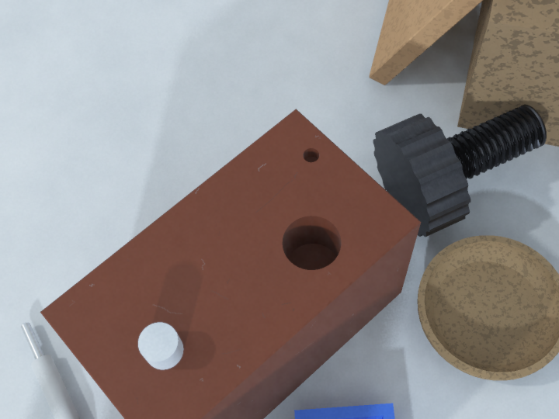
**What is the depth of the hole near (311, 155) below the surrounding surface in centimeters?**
0.6

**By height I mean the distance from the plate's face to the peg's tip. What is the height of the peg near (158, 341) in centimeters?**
1.0

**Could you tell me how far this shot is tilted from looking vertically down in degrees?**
26

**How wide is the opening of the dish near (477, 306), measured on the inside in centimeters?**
5.4

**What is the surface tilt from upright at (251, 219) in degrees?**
90

